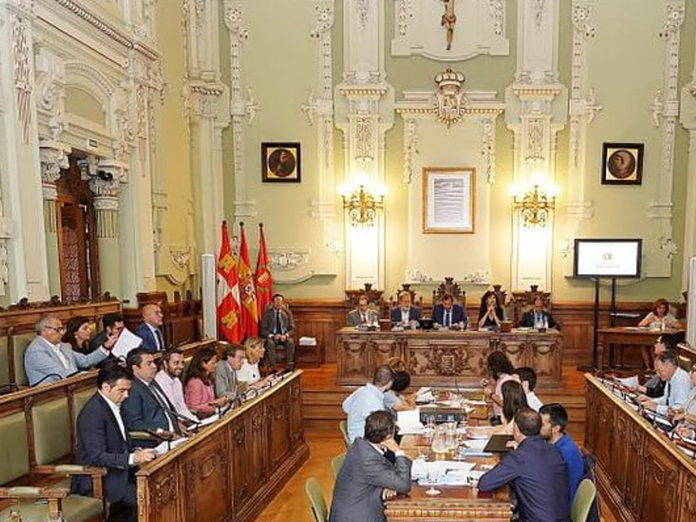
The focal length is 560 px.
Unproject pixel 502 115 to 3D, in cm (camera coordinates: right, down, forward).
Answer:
(278, -261, 952)

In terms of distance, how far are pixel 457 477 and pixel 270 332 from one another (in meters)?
5.84

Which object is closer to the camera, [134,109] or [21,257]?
[21,257]

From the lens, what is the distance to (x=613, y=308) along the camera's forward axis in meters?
8.56

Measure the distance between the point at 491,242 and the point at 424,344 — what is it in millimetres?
2774

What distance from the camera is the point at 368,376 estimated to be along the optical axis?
7.98 metres

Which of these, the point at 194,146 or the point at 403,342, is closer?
the point at 403,342

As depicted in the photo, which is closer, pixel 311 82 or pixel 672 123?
pixel 672 123

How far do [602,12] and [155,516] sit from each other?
9497 millimetres

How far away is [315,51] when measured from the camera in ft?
33.4

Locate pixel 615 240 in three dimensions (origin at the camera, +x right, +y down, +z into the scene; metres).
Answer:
(4.53, -0.34, 8.68)

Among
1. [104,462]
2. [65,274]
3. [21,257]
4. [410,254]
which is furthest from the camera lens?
[410,254]

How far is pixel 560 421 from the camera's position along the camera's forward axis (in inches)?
147

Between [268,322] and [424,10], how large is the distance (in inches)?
234

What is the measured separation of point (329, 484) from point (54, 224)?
4.55 m

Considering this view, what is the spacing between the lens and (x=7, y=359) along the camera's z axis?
20.2ft

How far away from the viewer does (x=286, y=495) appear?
5.61m

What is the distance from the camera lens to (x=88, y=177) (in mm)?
8663

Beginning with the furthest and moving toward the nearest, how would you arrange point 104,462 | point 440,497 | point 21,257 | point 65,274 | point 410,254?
point 410,254, point 65,274, point 21,257, point 104,462, point 440,497

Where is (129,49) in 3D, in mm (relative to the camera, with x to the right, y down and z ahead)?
(-2912, -2978, 8563)

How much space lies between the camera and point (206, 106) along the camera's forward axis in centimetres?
1063

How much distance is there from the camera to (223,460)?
4.75m

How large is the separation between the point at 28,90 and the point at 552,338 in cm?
682
